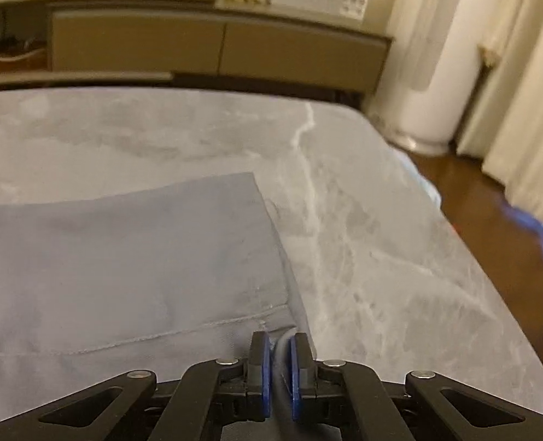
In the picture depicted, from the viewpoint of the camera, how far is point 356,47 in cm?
134.5

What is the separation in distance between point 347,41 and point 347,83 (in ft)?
0.533

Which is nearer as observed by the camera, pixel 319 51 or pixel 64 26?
pixel 64 26

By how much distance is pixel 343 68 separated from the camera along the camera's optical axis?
54.61 inches

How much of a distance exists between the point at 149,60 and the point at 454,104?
1.138m

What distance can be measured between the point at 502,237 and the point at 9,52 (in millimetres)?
1850

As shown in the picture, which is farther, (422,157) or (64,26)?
(422,157)

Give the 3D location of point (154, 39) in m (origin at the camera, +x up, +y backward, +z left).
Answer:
(0.591, -1.198, 0.379)

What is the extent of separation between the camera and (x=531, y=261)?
3.661 feet

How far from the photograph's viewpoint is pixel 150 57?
123.3 centimetres

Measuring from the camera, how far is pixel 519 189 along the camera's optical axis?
130.8cm

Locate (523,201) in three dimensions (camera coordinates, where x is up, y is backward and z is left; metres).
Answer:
(0.090, -1.309, -0.929)

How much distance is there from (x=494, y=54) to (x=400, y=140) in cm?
52.5

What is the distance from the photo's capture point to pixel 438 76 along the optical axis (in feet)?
4.526

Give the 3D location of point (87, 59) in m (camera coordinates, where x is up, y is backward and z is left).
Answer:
(0.542, -1.181, 0.605)

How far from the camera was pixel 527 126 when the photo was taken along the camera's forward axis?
1314mm

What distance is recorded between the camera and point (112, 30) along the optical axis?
1.146 m

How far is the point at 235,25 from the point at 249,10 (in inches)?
2.88

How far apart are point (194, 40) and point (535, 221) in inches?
53.40

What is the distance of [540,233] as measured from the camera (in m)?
1.255
